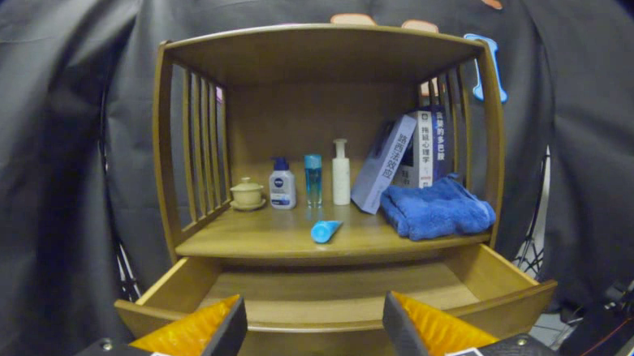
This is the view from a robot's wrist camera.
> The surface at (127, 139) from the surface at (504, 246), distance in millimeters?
1416 millimeters
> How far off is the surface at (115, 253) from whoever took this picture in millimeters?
615 millimeters
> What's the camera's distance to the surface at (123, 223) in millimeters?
648 millimeters
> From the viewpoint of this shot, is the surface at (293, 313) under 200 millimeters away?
nope
